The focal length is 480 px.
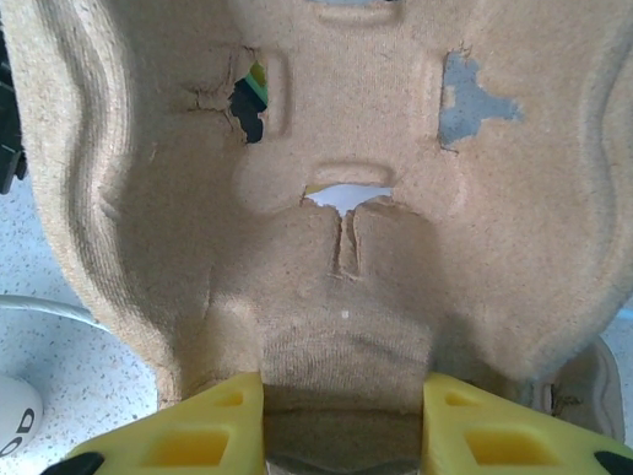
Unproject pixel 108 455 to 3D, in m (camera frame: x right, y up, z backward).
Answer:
(-0.027, -0.029, -0.065)

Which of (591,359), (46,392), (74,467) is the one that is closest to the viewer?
(74,467)

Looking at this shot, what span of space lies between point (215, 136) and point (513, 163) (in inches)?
2.45

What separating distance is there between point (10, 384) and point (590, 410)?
412 millimetres

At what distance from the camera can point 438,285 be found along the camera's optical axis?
97mm

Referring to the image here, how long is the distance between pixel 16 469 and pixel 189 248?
0.408 m

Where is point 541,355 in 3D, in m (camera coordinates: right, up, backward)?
(0.041, -0.022, -0.087)

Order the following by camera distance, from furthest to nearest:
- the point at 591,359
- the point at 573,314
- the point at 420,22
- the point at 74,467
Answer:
the point at 591,359
the point at 420,22
the point at 573,314
the point at 74,467

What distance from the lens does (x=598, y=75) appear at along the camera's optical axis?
75 millimetres

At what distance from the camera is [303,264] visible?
0.098m

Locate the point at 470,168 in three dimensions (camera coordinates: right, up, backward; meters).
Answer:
(0.035, 0.016, -0.108)

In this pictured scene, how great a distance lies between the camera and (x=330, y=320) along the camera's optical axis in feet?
0.279

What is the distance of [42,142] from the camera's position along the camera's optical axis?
7.6 centimetres

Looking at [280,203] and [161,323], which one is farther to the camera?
[280,203]

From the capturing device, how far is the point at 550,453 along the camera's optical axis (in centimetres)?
6.3

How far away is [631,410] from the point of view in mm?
373

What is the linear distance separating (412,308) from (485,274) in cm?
2.0

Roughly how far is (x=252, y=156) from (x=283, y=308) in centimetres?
4.1

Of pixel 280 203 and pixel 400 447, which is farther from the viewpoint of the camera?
pixel 280 203

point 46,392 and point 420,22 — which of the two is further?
point 46,392

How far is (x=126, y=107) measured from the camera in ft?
0.253

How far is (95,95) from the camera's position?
0.075 meters

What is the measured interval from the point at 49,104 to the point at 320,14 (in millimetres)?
60
